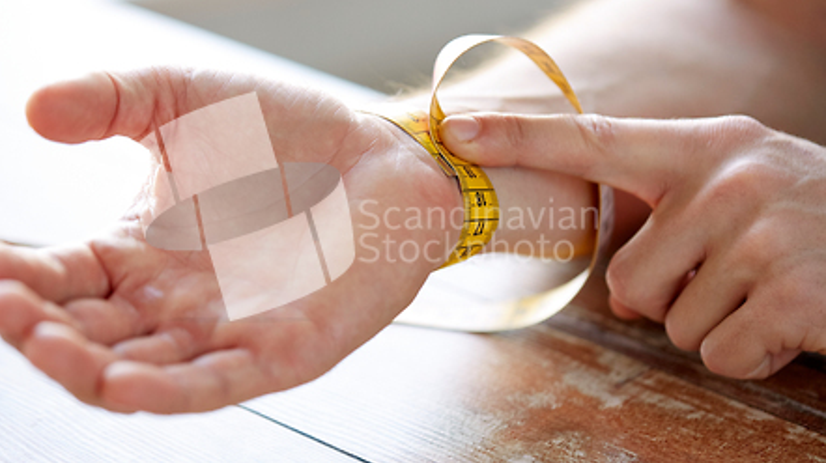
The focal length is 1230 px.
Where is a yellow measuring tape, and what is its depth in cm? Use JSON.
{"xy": [488, 219], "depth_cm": 43.6}
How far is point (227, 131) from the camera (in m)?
0.379
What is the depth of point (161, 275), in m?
0.353
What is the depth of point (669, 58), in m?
0.517
